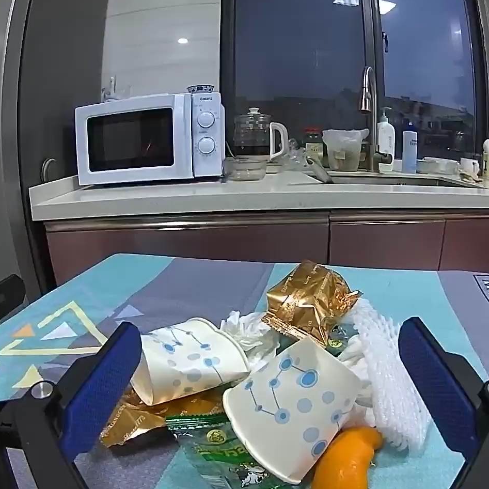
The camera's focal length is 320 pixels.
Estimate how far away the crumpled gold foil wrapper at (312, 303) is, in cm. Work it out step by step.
Real span ≈ 7.4 cm
Edges: (270, 288), (343, 315)
Span in the image = sqrt((343 - 270)^2 + (315 - 288)^2) = 78 px
Distance = focal length * real span / span in the image = 320 * 7.4 / 78 = 30.4 cm
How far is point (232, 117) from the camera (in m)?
1.20
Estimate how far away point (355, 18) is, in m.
1.20
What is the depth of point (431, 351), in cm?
8.4
